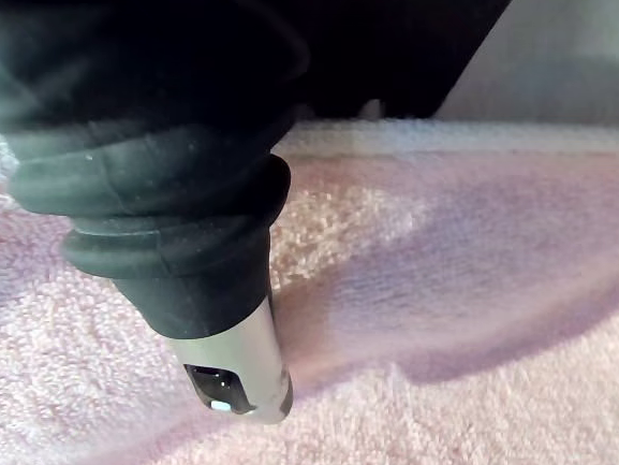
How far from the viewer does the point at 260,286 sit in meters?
0.07

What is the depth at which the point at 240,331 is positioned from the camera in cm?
7.0

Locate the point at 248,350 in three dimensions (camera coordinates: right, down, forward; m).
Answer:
(-0.014, 0.027, 0.074)

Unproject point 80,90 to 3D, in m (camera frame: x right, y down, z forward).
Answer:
(-0.029, -0.018, 0.040)

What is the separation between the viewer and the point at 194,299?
61mm

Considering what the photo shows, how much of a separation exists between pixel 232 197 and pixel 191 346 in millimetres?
35

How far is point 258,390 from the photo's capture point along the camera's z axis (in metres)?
0.08

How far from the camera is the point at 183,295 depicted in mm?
60

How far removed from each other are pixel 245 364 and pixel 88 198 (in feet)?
0.16

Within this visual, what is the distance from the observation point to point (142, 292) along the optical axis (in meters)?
0.06

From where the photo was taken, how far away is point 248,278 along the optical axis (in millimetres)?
66

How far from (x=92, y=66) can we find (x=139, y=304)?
0.04 m

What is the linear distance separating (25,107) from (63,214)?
0.065ft

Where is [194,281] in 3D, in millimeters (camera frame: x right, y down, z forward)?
(-21, 9, 59)

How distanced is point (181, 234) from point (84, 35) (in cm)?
2.9

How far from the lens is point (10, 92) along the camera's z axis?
39 mm

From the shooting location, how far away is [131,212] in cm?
5.2

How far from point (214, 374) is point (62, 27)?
0.223ft
